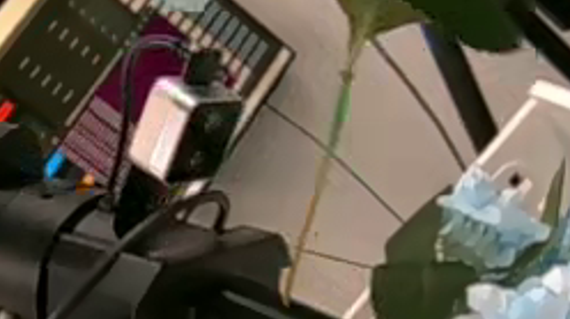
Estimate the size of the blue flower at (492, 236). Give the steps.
Real span: about 7.6 cm
Edge pixels: (450, 194), (515, 259)
Apparent span = sqrt((515 - 450)^2 + (259 - 194)^2) = 92 px
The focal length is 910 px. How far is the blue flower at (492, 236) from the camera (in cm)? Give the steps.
Distance = focal length * real span / apparent span = 910 * 7.6 / 92 = 75.2 cm
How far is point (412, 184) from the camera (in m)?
2.468
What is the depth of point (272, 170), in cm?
240.2
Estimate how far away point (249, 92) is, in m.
2.207
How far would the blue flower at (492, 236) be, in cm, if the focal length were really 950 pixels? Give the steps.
Distance = focal length * real span / apparent span = 950 * 7.6 / 92 = 78.5 cm
